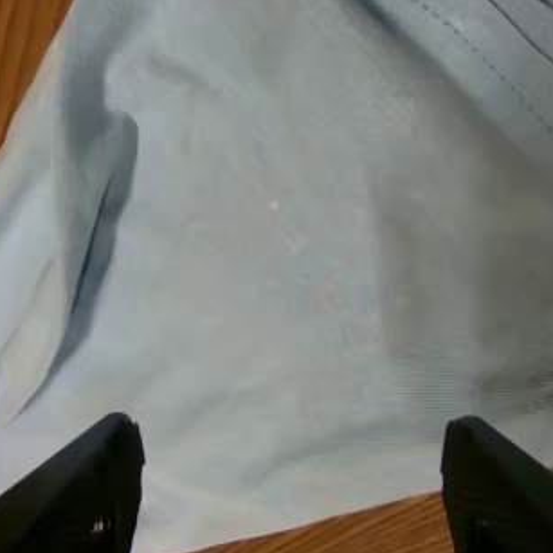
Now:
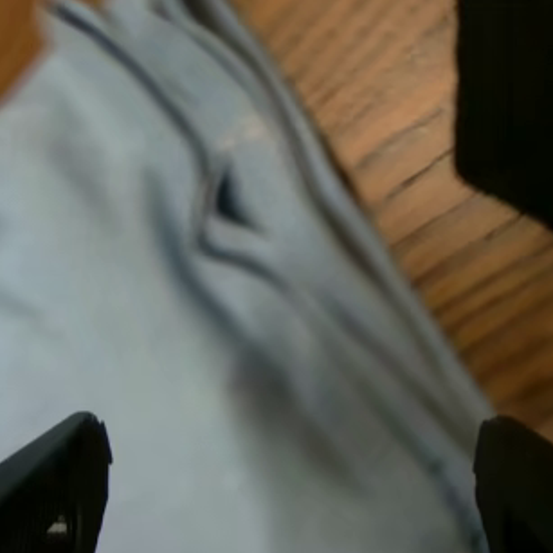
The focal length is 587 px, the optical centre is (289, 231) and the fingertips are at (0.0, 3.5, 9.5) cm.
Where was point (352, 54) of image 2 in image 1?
out of view
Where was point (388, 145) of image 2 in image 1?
out of view
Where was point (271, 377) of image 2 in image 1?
[444, 82]
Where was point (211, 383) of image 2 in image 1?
[379, 102]
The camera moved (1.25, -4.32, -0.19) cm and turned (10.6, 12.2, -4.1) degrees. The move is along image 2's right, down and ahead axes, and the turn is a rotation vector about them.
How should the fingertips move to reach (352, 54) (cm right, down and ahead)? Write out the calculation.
In image 1: out of view, so can't triangulate
Depth ≈ 12.4 cm
Right of the camera = (x − centre x) × depth ÷ focal length = (352 − 289) × 12.4 ÷ 587 = 1.3 cm
Down from the camera = (y − centre y) × depth ÷ focal length = (54 − 231) × 12.4 ÷ 587 = -3.7 cm
Offset = (right, down, depth) − fingertips = (1.3, -3.7, 12.4) − (0.0, 3.5, 9.5) = (1.3, -7.2, 2.9) cm
Would closing now pinch that exact spot? no
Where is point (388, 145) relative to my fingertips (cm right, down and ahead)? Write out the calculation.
In image 1: out of view, so can't triangulate
Depth ≈ 12.4 cm
Right of the camera = (x − centre x) × depth ÷ focal length = (388 − 289) × 12.4 ÷ 587 = 2.1 cm
Down from the camera = (y − centre y) × depth ÷ focal length = (145 − 231) × 12.4 ÷ 587 = -1.8 cm
Offset = (right, down, depth) − fingertips = (2.1, -1.8, 12.4) − (0.0, 3.5, 9.5) = (2.1, -5.3, 2.9) cm
Would closing now pinch that exact spot? no
